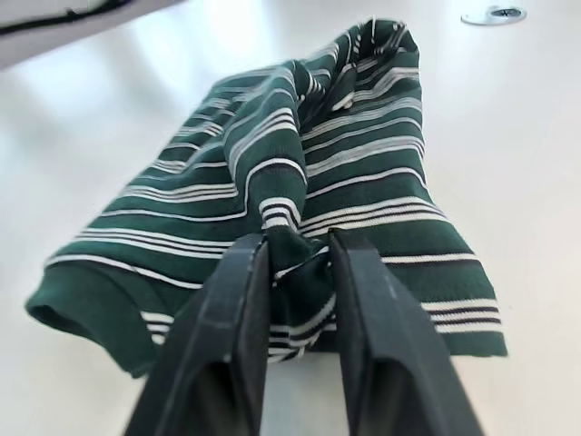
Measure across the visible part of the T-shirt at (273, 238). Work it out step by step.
Actual size ≈ 18.9 cm
Edges: (31, 314), (428, 190)
Size in the image = √((428 - 31)² + (314 - 190)²) = 416 px
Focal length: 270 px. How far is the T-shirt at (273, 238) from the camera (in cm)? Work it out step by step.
Distance = focal length · actual size / size in the image = 270 · 18.9 / 416 = 12.3 cm
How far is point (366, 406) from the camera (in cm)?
6.2
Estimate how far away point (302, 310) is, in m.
0.095
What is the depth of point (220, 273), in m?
0.070
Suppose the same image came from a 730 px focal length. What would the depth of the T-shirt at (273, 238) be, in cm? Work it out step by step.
Distance = focal length · actual size / size in the image = 730 · 18.9 / 416 = 33.2 cm
